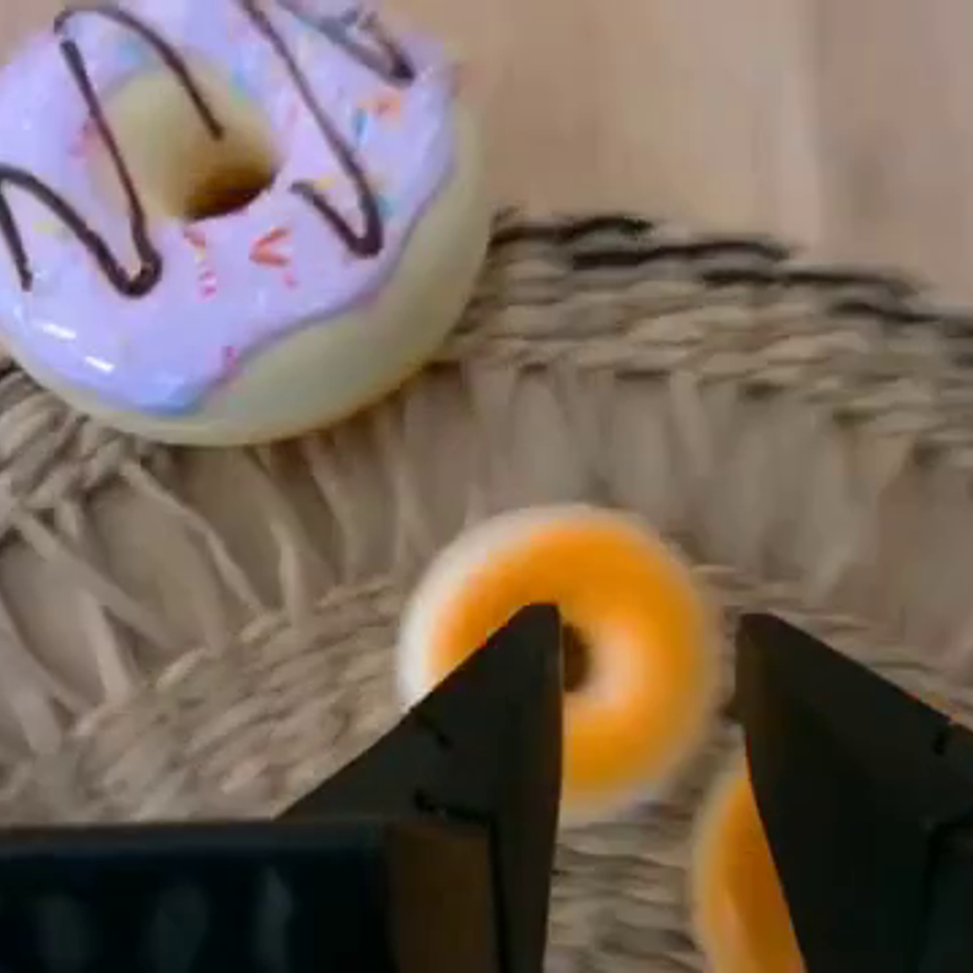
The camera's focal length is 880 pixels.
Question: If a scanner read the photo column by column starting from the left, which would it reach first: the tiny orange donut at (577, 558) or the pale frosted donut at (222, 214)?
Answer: The pale frosted donut

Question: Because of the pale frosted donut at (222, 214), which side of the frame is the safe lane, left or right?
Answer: Right

